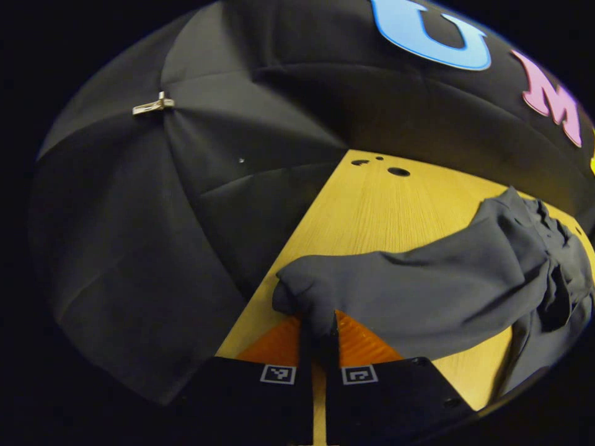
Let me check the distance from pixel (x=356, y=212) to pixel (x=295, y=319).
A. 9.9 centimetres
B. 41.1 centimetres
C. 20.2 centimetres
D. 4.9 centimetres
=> C
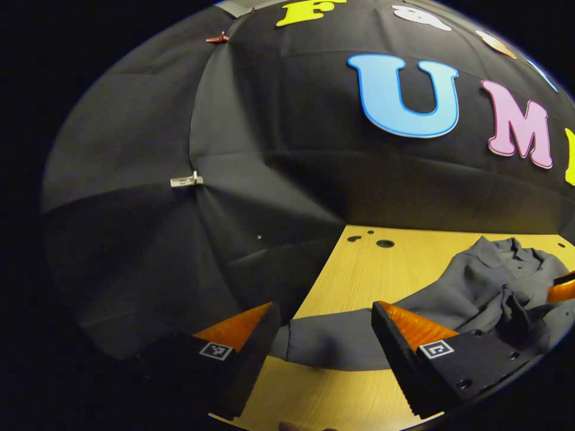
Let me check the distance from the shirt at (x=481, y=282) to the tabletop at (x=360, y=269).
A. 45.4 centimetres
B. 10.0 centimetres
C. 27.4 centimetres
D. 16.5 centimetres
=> C
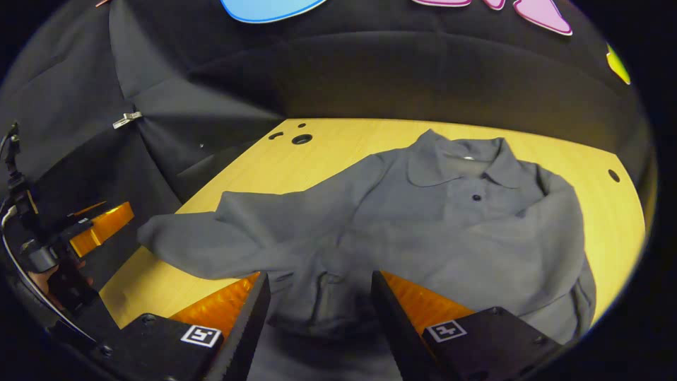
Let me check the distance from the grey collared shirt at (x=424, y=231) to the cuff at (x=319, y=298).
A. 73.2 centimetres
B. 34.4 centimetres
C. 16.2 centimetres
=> C
